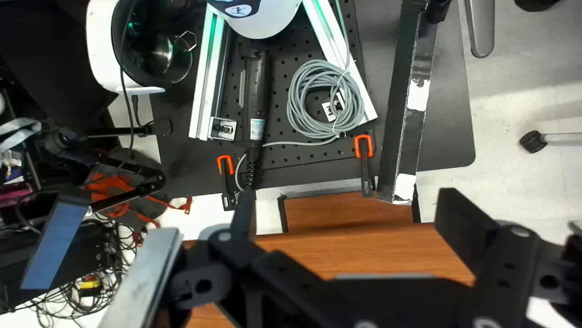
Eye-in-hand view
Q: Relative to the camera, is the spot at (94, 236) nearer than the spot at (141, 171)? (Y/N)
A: N
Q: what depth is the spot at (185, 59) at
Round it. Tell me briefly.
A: Looking through the camera, the spot at (185, 59) is about 70 cm away.
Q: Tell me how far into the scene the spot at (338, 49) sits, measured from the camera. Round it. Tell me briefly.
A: The range from the camera to the spot at (338, 49) is 57 cm.
